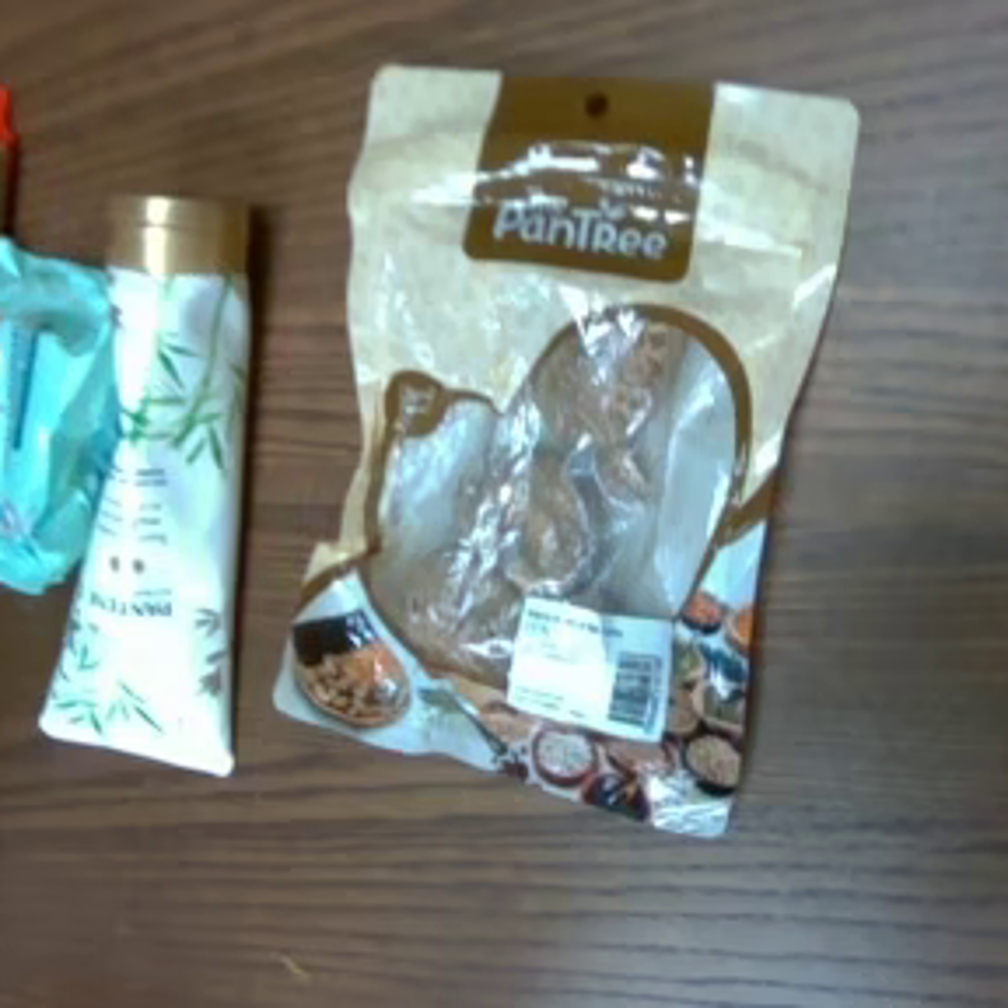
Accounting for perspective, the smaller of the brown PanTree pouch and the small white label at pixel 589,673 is the small white label.
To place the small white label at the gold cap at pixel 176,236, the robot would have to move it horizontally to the left in the image.
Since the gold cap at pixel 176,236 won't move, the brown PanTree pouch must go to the left in the image to meet it.
